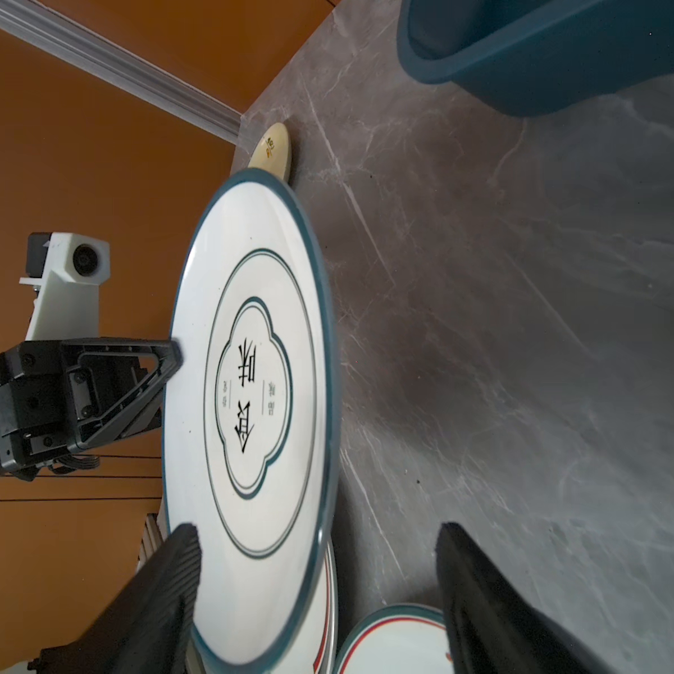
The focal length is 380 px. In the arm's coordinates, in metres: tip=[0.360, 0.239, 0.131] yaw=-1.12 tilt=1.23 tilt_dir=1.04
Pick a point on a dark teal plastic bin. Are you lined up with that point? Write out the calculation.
Dark teal plastic bin: pixel (532, 54)
Going straight down, the gripper lands at: (320, 541)
Error right in the picture ≈ 0.063 m
Error up in the picture ≈ 0.143 m
Picture right, in the arm's axes = (cos(yaw), sin(yaw)) = (cos(-1.12), sin(-1.12)) = (0.436, -0.900)
Picture up, in the arm's axes = (-sin(yaw), cos(yaw)) = (0.900, 0.436)
Move = error right × picture right + error up × picture up = 0.063 × (0.436, -0.900) + 0.143 × (0.900, 0.436) = (0.156, 0.006) m
New position = tip + move = (0.360, 0.239) + (0.156, 0.006) = (0.516, 0.245) m
Distance to move = √(0.156² + 0.006²) = 0.156 m
Lined up (within 0.02 m)? 0.156 ≥ 0.02, so no
